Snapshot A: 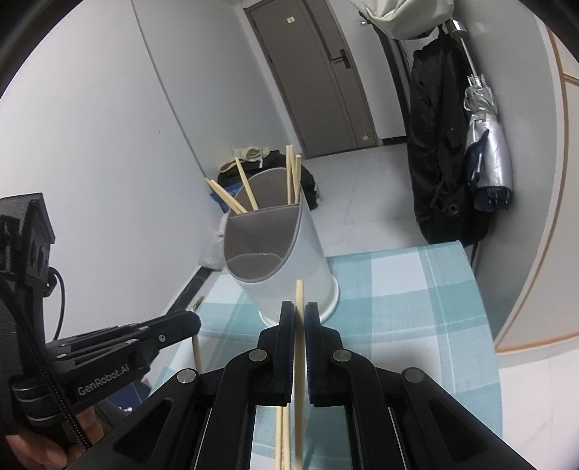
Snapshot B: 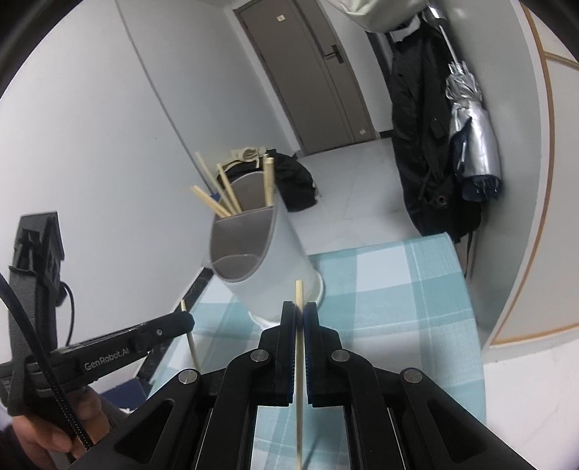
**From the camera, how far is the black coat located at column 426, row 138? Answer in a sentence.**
Along the camera's viewing axis, the black coat located at column 426, row 138 is 323 mm out.

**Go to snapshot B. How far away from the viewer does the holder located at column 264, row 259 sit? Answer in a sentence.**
The distance from the camera to the holder located at column 264, row 259 is 232 mm.

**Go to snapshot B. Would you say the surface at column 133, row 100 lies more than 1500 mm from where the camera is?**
Nope

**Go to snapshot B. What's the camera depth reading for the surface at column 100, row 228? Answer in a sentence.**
The surface at column 100, row 228 is at a depth of 782 mm.

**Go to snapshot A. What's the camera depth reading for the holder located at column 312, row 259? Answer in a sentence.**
The depth of the holder located at column 312, row 259 is 246 mm.

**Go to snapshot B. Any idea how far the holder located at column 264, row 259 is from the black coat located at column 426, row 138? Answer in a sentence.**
In the real scene, the holder located at column 264, row 259 and the black coat located at column 426, row 138 are separated by 333 mm, point to point.

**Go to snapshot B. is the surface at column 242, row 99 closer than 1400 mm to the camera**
Nope

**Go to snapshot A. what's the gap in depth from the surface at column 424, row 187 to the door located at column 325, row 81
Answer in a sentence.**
Compared with the surface at column 424, row 187, the door located at column 325, row 81 is farther from the lens by 1571 mm.

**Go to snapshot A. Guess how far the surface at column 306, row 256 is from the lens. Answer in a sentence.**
The distance between the lens and the surface at column 306, row 256 is 236 mm.

